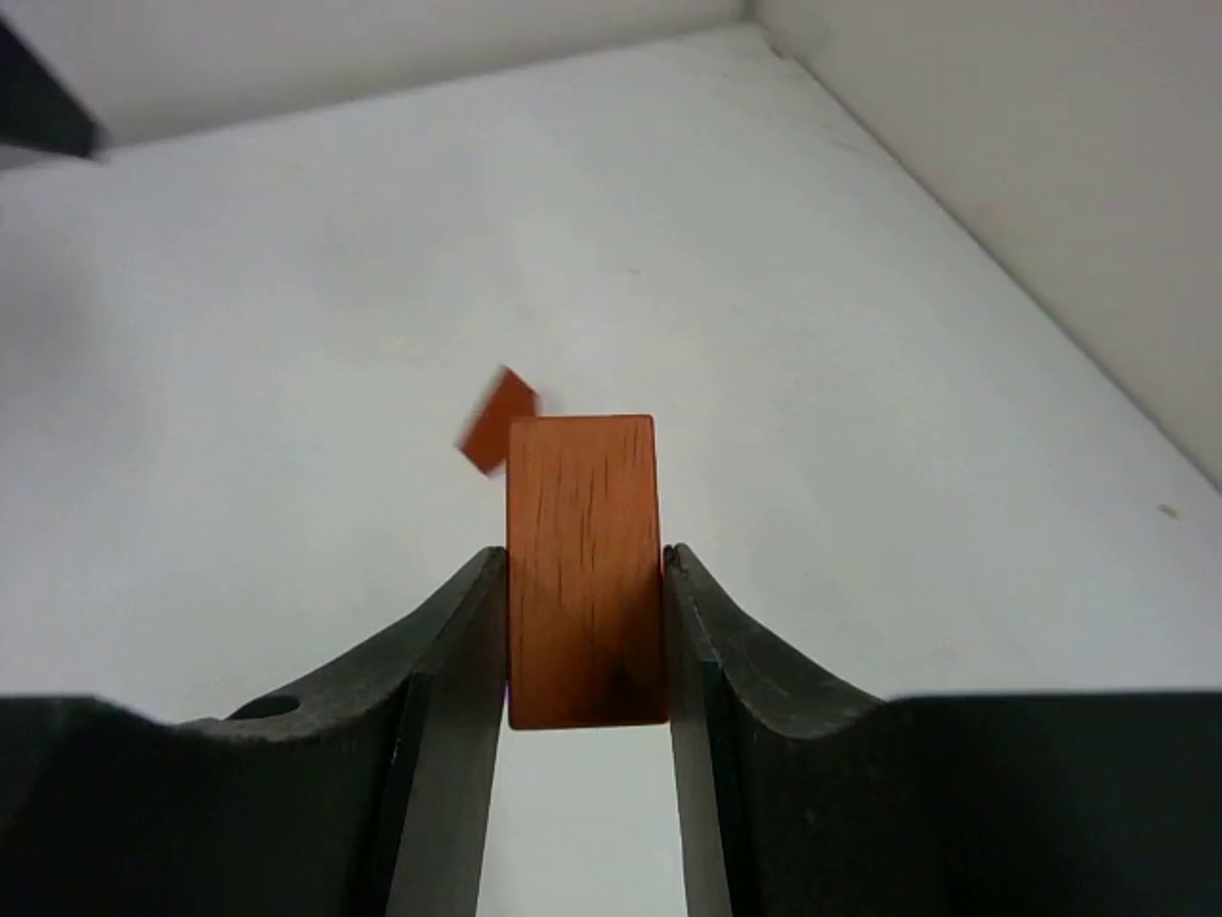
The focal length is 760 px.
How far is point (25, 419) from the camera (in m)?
0.451
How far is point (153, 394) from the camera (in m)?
0.461
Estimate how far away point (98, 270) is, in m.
0.521
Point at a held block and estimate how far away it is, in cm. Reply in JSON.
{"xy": [585, 514], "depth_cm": 14.4}
